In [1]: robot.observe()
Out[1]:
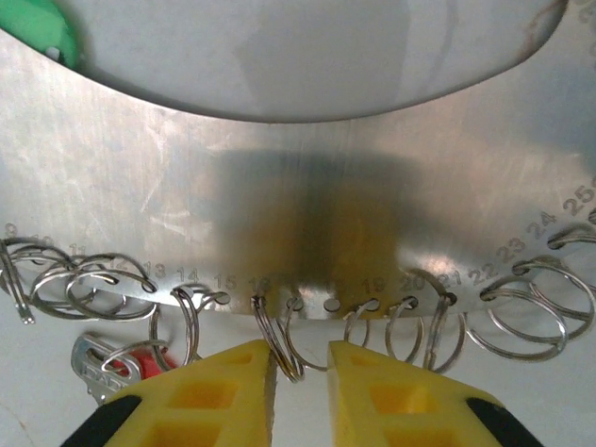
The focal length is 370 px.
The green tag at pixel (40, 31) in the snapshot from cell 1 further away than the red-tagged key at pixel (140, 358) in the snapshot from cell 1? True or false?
false

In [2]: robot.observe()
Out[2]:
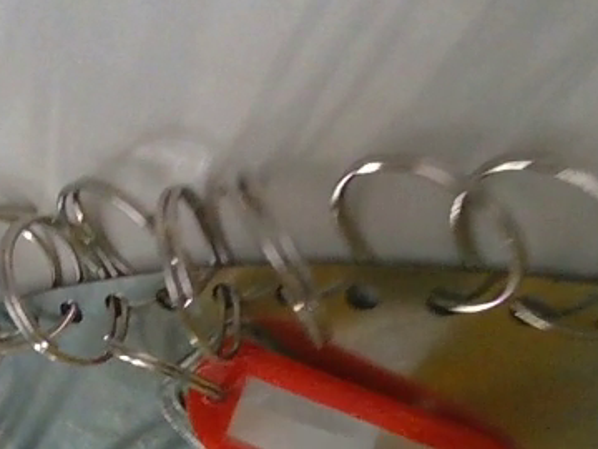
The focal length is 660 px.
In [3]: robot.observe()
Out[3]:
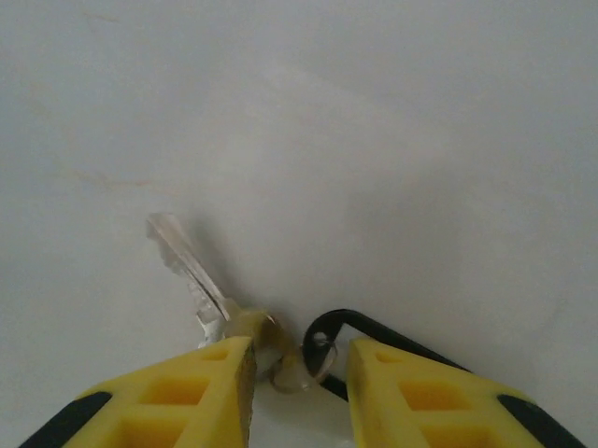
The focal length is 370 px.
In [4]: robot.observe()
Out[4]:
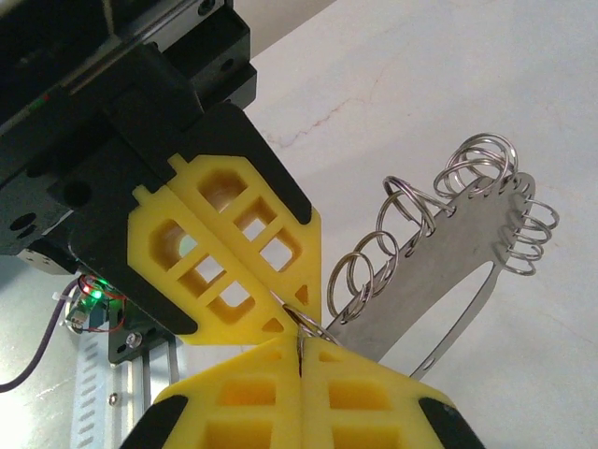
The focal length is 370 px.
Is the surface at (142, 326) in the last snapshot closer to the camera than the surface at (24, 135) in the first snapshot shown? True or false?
false

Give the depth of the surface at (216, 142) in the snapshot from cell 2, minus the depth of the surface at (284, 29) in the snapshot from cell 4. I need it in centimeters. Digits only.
-47.1

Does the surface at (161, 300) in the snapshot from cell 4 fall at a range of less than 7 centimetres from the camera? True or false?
false

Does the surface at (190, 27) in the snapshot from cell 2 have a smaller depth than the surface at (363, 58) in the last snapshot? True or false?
true

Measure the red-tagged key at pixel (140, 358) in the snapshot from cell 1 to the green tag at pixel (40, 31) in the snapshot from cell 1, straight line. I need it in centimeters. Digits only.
8.9

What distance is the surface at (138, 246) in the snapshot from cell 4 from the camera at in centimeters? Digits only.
8.7

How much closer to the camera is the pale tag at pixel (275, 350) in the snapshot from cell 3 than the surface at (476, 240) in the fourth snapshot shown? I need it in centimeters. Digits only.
4.4

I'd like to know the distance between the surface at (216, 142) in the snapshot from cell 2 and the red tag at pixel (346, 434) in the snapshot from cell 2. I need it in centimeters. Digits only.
4.4

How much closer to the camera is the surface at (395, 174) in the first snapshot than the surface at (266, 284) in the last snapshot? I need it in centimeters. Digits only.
2.1

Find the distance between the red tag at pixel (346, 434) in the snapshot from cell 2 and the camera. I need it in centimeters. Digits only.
9.0

